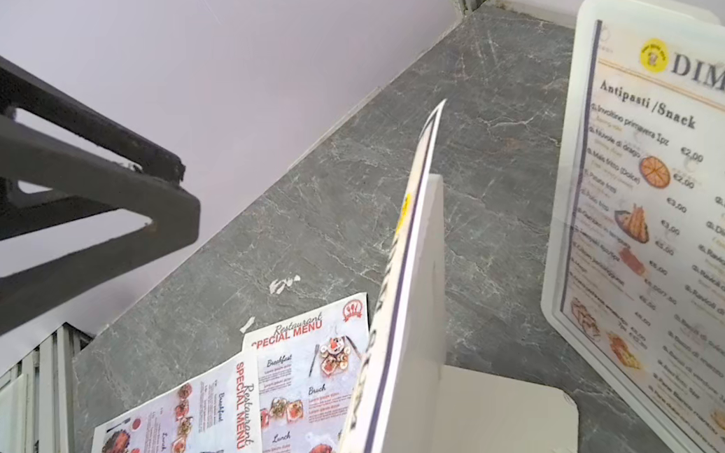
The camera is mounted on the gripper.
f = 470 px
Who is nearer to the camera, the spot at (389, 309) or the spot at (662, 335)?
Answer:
the spot at (389, 309)
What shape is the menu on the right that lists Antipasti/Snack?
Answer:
A flat rectangle with rounded corners
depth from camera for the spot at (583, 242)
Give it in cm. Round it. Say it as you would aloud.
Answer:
twenty-eight centimetres
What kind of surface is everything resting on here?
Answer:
The things are on a dark grey surface with a pale, marble-like veined pattern.
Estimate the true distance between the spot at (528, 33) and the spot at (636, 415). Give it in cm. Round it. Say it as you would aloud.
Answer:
forty-two centimetres
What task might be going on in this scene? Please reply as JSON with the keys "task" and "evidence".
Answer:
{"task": "possibly handling or arranging restaurant menus", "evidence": "a black gripper-like part is in view above a surface with several menus, but it isn't holding any of them"}
